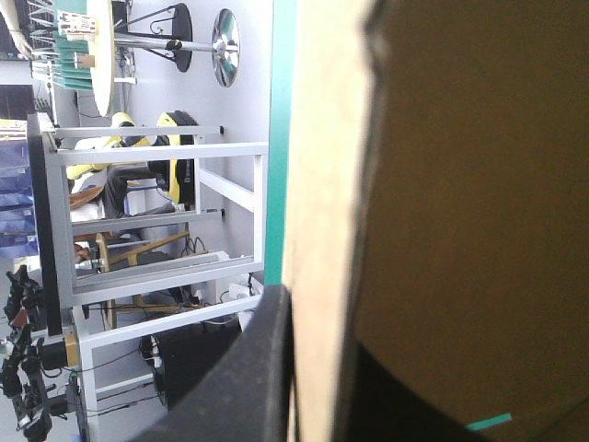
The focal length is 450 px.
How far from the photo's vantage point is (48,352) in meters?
1.855

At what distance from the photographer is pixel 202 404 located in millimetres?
68

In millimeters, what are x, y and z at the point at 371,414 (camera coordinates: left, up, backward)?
(-11, -30, -64)

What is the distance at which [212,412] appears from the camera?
6.5 centimetres

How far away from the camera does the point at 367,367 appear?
0.256 ft

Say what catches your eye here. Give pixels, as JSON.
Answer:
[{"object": "teal-green cover", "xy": [281, 110]}, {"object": "box", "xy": [479, 183]}]

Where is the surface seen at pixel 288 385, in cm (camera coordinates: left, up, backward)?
(0.0, -3.6, -8.9)

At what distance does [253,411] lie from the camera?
0.065m

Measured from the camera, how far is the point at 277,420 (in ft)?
0.209

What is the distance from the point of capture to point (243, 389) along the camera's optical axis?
0.072 meters

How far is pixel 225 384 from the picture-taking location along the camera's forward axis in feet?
0.242
